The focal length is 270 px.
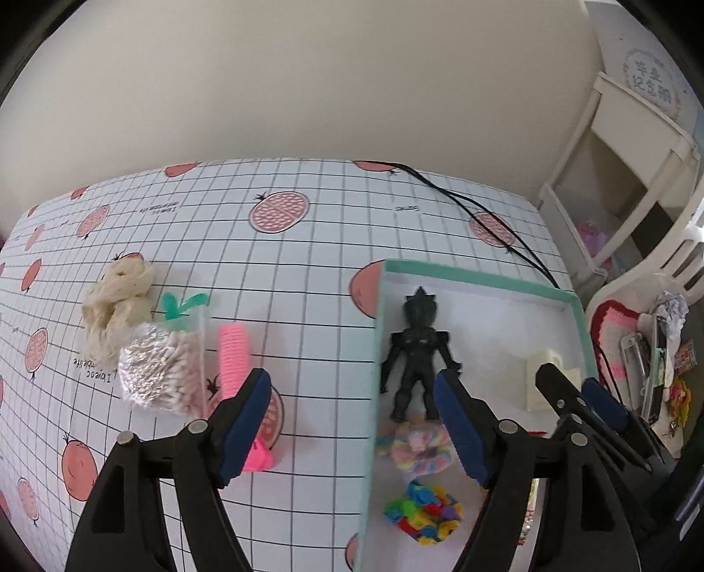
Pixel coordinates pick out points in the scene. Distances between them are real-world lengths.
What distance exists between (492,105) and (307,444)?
49.0 cm

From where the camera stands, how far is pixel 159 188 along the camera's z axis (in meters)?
0.289

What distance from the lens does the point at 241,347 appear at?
175 mm

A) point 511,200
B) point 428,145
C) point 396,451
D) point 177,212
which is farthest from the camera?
point 428,145

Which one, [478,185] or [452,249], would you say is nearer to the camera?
[452,249]

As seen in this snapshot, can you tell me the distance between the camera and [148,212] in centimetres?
26.6

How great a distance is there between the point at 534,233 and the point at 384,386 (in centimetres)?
30.5

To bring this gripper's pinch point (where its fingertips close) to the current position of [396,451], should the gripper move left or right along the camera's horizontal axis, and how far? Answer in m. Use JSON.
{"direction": "right", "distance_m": 0.028}

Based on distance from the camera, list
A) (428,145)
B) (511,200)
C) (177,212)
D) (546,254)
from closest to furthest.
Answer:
(177,212), (546,254), (511,200), (428,145)

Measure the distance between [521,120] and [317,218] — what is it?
0.378 metres

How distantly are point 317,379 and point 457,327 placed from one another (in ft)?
0.407

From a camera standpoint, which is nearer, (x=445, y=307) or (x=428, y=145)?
(x=445, y=307)

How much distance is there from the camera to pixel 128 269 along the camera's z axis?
0.191 metres

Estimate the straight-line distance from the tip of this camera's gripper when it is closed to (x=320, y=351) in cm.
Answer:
7.6

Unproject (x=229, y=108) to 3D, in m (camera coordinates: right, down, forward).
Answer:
(-0.192, -0.307, 0.314)

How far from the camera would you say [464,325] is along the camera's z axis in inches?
8.68

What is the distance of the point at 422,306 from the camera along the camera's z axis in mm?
197

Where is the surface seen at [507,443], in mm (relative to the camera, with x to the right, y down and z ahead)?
(46, 42, 63)

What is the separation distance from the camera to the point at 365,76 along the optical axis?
0.284 m

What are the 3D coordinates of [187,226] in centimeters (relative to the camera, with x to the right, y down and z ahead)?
(-18.4, -8.5, 25.6)

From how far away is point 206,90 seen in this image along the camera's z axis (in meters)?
0.279

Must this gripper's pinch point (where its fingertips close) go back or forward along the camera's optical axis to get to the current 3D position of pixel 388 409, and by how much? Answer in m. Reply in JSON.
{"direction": "forward", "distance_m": 0.053}

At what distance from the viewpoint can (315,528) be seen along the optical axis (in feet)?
0.447

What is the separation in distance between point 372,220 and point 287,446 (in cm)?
22.9

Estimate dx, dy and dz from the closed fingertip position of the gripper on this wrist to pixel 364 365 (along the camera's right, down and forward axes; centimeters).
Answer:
(1.1, 1.3, 7.0)

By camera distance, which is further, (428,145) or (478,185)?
(428,145)

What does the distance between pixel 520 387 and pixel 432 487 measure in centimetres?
11.9
